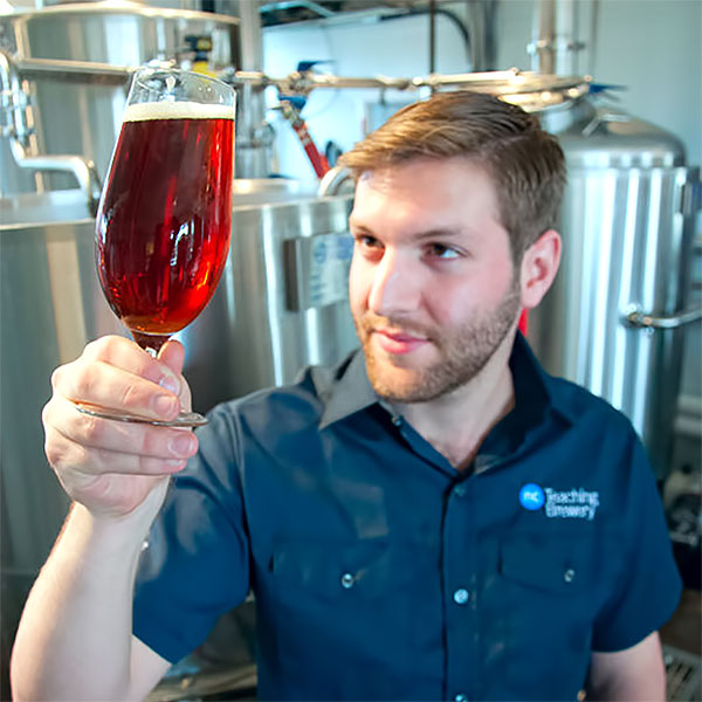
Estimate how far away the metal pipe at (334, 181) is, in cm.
106.7
